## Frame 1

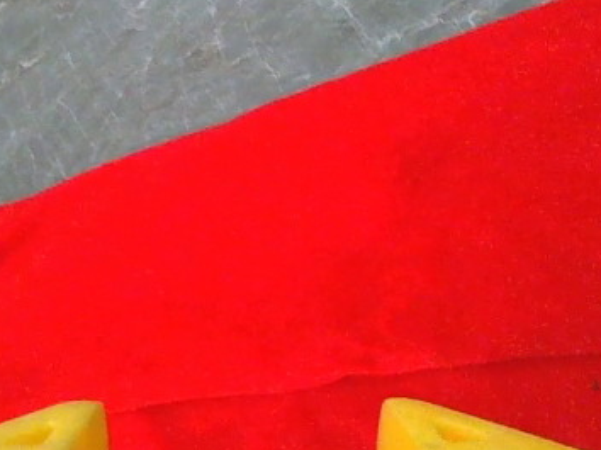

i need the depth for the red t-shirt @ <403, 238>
approx. 18.5 centimeters
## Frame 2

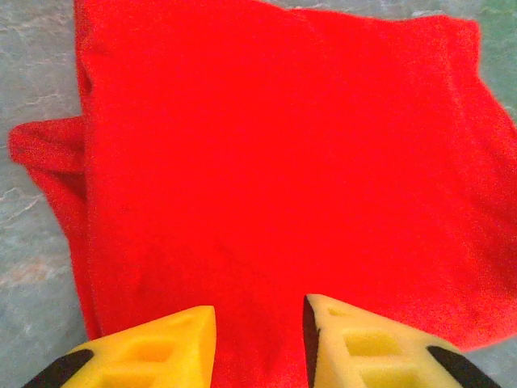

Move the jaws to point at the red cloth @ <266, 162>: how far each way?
right 0.4 centimeters / up 1.1 centimeters
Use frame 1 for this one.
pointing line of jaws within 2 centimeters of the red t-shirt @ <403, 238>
nope
